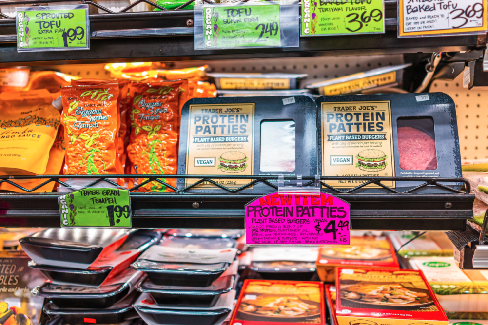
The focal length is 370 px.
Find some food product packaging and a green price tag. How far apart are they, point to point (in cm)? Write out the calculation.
Food product packaging: pixel (389, 139), depth ≈ 56.6 cm
Green price tag: pixel (241, 26), depth ≈ 50.3 cm
Difference in the image plane ≈ 27.4 cm
Depth difference = 56.6 - 50.3 = 6.3 cm
Total distance = √(difference in the image plane² + depth difference²) = √(27.4² + 6.3²) = 28.1 cm
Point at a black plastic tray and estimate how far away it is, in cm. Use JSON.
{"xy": [187, 293], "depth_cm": 64.3}
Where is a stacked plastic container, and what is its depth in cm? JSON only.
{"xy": [88, 272], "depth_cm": 65.9}
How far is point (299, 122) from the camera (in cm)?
58.5
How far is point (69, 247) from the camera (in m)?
0.654
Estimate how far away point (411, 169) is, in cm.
54.7
